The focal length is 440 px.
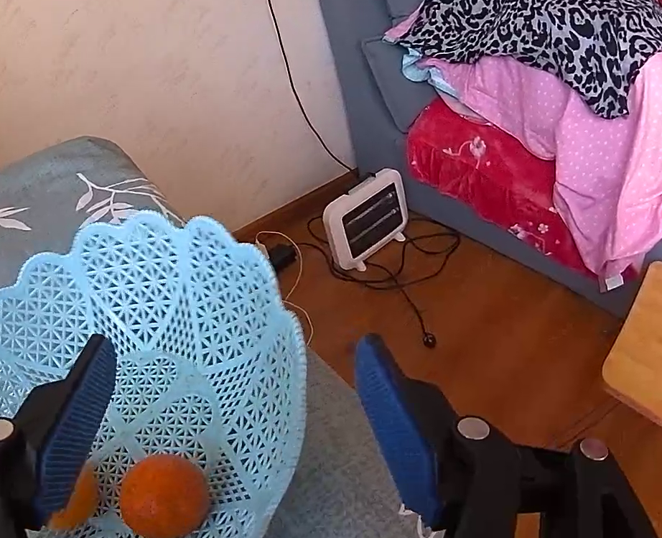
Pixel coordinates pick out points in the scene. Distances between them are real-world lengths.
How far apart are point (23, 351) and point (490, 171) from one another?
3.962ft

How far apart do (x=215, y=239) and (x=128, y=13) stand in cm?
116.6

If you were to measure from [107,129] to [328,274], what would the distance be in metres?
0.826

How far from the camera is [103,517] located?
168 mm

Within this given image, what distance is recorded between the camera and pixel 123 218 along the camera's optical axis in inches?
14.84

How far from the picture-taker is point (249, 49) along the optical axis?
1.286m

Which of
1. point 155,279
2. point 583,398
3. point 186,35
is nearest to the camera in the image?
point 155,279

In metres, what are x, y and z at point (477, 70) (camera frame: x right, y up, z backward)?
(0.438, 0.534, -1.111)

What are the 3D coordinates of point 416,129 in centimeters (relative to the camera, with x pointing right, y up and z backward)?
(29.1, 44.3, -138.0)

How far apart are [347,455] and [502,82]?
1.142 m

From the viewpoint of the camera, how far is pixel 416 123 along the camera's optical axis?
4.527 feet

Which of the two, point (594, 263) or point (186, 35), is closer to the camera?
point (594, 263)

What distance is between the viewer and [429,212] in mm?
1504

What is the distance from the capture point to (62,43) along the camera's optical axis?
0.927 m

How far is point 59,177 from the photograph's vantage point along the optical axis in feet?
1.598

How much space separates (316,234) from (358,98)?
514 mm

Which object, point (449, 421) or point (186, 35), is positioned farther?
point (186, 35)

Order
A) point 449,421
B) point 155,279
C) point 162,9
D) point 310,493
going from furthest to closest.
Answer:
1. point 162,9
2. point 155,279
3. point 310,493
4. point 449,421

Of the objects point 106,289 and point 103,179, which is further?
point 103,179

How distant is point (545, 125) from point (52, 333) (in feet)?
3.648

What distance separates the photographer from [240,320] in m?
0.217

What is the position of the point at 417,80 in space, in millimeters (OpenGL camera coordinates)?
(302, 591, -1321)

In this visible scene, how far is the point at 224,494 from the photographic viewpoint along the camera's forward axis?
16.9 centimetres
